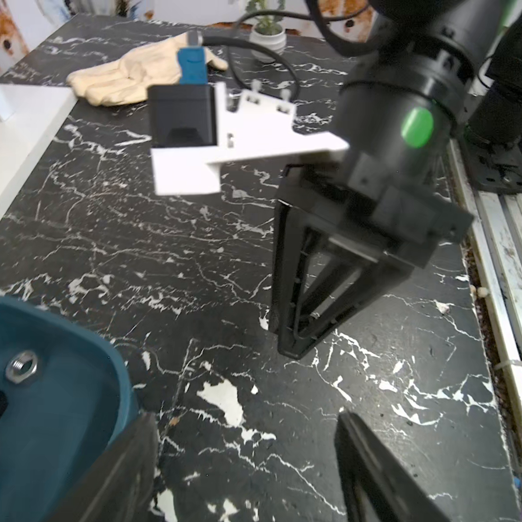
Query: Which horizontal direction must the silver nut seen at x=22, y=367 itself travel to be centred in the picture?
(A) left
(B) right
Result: B
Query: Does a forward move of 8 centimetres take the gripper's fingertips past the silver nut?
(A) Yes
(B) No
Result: B
